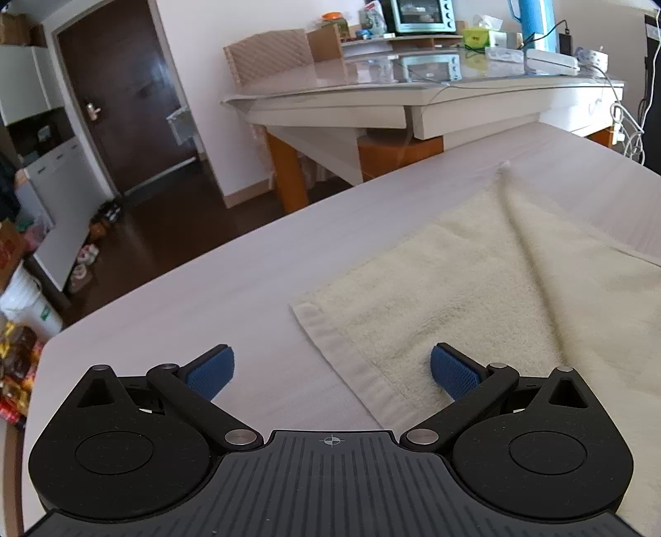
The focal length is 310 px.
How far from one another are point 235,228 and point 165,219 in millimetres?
765

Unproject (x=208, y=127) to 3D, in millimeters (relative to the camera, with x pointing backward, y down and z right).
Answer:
(-1493, -811, -685)

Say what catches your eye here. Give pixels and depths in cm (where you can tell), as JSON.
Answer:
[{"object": "toaster oven", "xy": [421, 16], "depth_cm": 124.5}, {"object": "glass-topped table", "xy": [413, 86]}, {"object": "cream towel", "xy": [474, 289], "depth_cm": 18.4}, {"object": "pale wooden table", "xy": [206, 298], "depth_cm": 23.2}]

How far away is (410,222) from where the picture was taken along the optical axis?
25.2 centimetres

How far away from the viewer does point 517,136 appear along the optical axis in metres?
0.358

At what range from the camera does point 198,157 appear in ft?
9.034

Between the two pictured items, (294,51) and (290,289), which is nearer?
(290,289)

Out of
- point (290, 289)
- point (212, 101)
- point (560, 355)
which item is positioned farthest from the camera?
point (212, 101)

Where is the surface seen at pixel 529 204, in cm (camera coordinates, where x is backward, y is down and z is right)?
(-23.9, -6.3, 18.4)

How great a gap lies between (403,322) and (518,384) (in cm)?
9.7

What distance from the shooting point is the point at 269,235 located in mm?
282

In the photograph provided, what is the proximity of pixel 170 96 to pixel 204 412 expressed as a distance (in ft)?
10.844

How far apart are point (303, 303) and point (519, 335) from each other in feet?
0.456

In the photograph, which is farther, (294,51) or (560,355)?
(294,51)

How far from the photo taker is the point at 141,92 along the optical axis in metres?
2.234

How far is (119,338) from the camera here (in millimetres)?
216

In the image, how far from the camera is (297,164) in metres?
0.954

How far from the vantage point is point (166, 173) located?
8.968 ft
